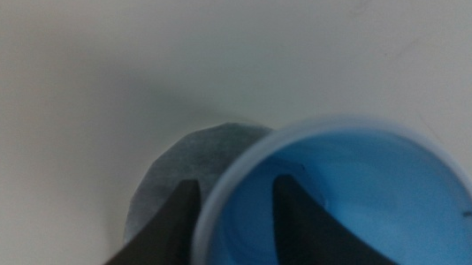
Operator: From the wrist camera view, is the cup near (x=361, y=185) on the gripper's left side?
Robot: No.
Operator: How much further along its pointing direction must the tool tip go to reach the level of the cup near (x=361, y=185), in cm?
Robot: 4.9 cm.
